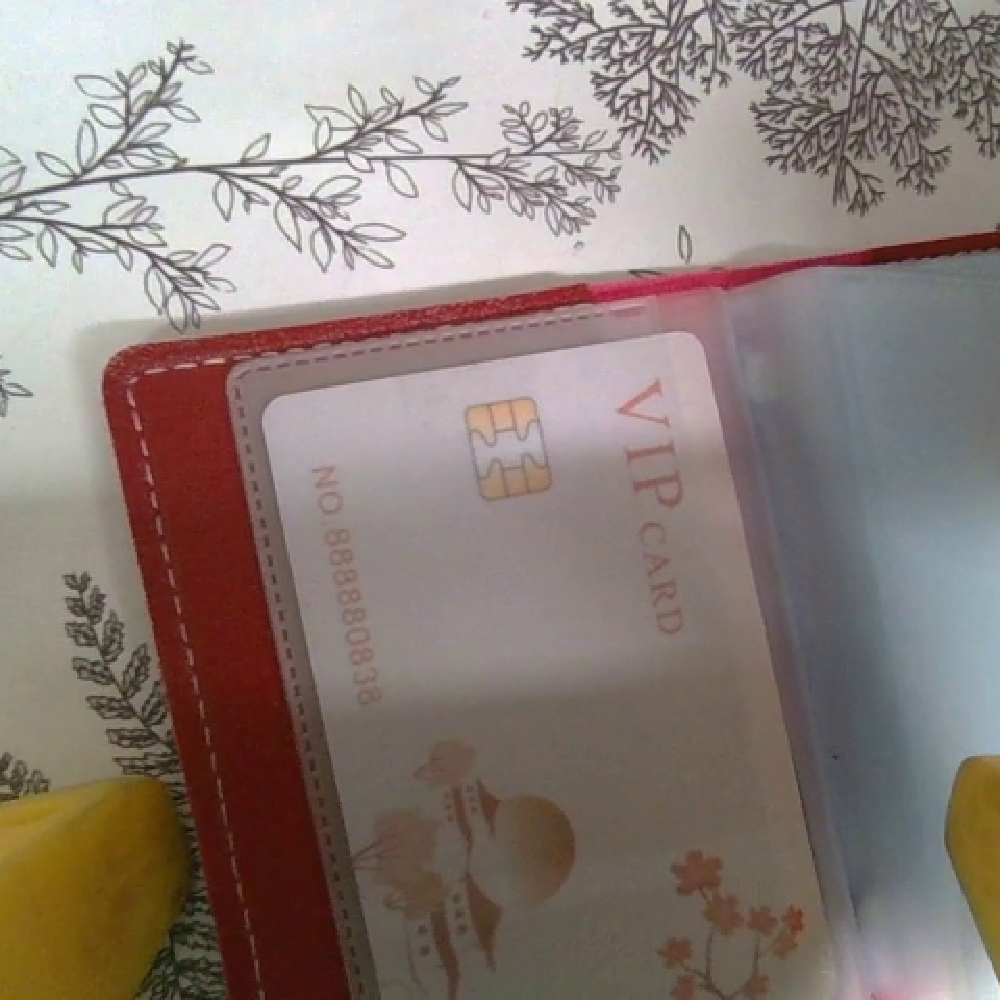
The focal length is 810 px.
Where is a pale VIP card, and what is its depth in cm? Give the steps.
Location: (536, 688)
Edge pixels: (297, 724), (770, 635)
Size in the image = √((770 − 297)² + (724 − 635)²) = 481 px
True size ≈ 5.8 cm
Depth = focal length × true size / size in the image = 810 × 5.8 / 481 = 9.8 cm
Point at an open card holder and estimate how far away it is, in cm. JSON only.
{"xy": [182, 626], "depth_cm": 8.8}
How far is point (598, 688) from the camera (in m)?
0.10
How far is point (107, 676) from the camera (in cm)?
9.2
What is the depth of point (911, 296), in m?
0.11
